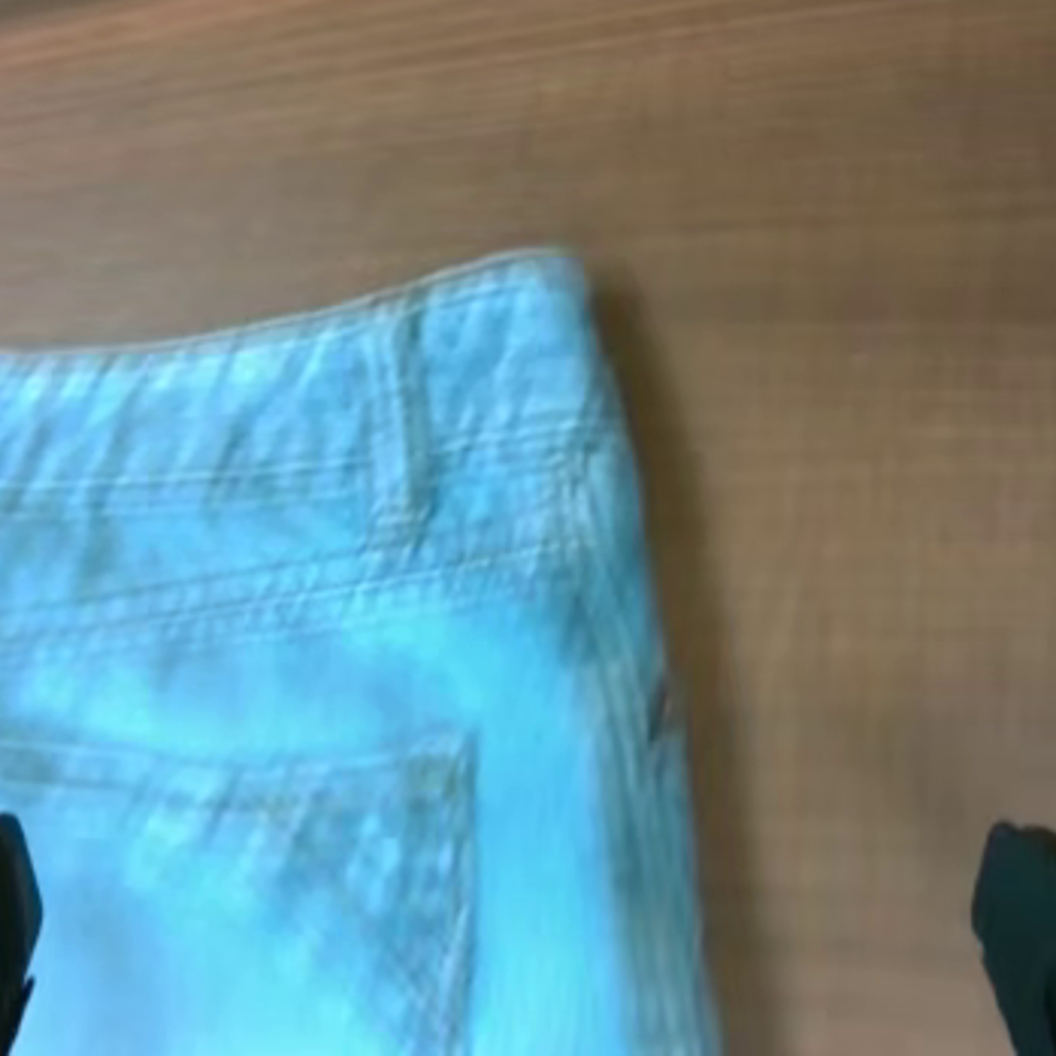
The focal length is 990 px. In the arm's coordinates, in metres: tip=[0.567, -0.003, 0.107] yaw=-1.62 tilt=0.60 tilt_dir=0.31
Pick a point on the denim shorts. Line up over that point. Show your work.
Denim shorts: at (183, 597)
Going straight down, the gripper lands at: (655, 746)
Error right in the picture: about -0.113 m
Error up in the picture: about 0.031 m
Picture right, in the arm's axes = (cos(yaw), sin(yaw)) = (cos(-1.62), sin(-1.62)) = (-0.049, -0.999)
Picture up, in the arm's axes = (-sin(yaw), cos(yaw)) = (0.999, -0.049)
Move = error right * picture right + error up * picture up = -0.113 * (-0.049, -0.999) + 0.031 * (0.999, -0.049) = (0.037, 0.111) m
Target = tip + move = (0.567, -0.003) + (0.037, 0.111) = (0.604, 0.108) m
Length of the move = sqrt(0.037^2 + 0.111^2) = 0.117 m
Lined up before moving (within 0.02 m)? 0.117 >= 0.02, so no
